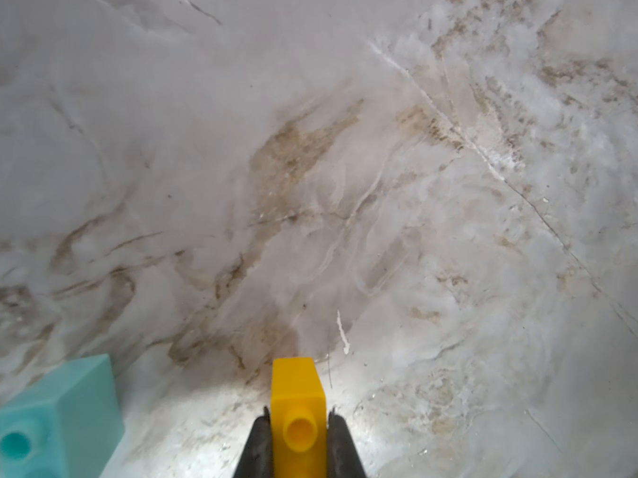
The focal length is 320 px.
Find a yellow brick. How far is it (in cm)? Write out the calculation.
Pixel: (298, 396)
Edge pixels: (272, 438), (325, 437)
Apparent size = sqrt((325 - 272)**2 + (438 - 437)**2) = 53 px
Real size ~ 1.4 cm
Depth = focal length * real size / apparent size = 320 * 1.4 / 53 = 8.5 cm
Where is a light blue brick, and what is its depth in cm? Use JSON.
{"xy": [56, 429], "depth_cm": 8.5}
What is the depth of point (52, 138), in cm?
11.5
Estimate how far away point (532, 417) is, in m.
0.160
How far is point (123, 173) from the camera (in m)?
0.120
